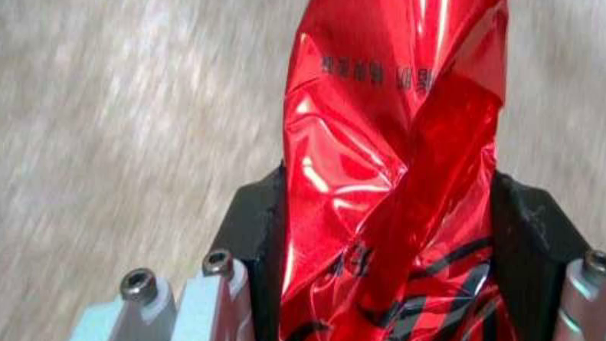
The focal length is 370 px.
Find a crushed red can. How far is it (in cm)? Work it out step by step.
Pixel: (394, 201)
Endpoints: (285, 173), (494, 173)
Size in pixels = 494 - 285 = 209 px
Real size: about 6.4 cm
Depth = focal length * real size / size in pixels = 370 * 6.4 / 209 = 11.3 cm
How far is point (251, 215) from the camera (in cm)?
9.8
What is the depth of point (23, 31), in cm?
19.9
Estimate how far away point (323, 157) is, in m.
0.110
